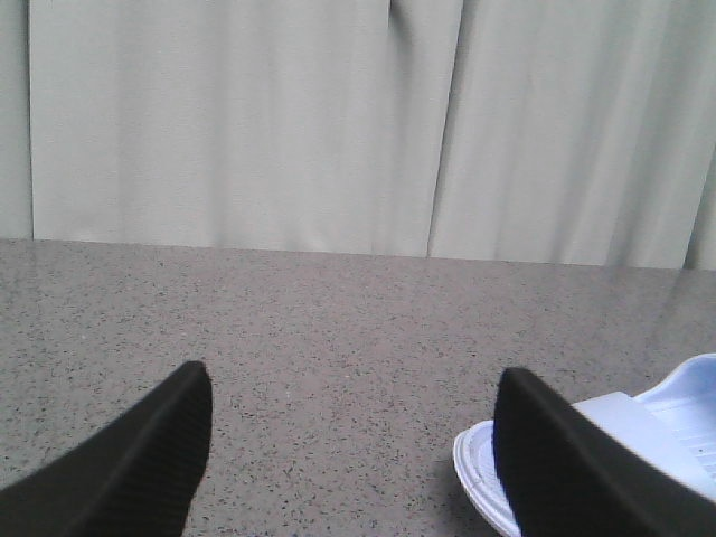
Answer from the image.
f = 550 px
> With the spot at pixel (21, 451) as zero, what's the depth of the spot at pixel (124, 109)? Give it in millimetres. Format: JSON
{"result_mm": 225}
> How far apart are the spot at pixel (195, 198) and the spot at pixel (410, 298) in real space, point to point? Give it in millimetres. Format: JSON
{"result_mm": 255}
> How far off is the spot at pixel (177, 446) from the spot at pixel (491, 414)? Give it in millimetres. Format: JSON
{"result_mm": 347}
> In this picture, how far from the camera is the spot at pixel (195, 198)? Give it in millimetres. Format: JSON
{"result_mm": 598}
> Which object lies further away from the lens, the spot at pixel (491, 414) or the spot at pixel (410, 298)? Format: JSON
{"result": "spot at pixel (410, 298)"}
